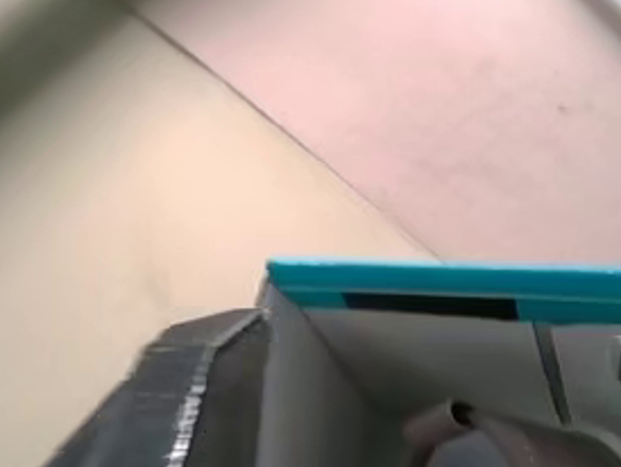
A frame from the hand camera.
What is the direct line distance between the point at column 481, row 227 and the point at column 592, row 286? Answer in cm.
I'd say 13.0 centimetres.
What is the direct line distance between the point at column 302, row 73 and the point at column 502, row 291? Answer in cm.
I'd say 21.1 centimetres.
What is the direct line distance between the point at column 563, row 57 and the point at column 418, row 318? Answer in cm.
I'd say 17.1 centimetres.
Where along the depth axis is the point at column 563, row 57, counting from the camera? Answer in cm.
That's 34.2 centimetres.
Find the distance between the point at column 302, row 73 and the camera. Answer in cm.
About 38.5 centimetres from the camera.
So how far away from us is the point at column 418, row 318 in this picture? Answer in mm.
Looks like 214 millimetres.
